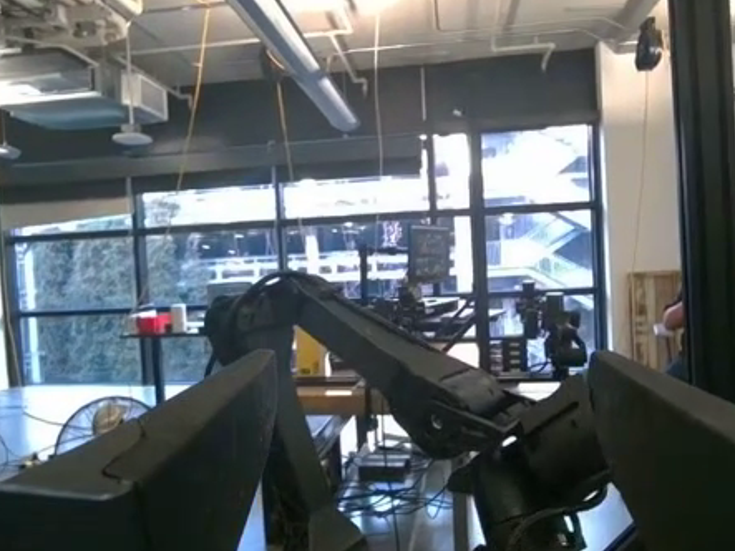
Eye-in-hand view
Which is the more faraway one, the spot at (161,176) or the spot at (72,0)?
=> The spot at (161,176)
Which is the more faraway one, the spot at (55,7) or the spot at (156,249)?
=> The spot at (156,249)
From the camera, how far is the spot at (392,128) in m?
=> About 4.4m
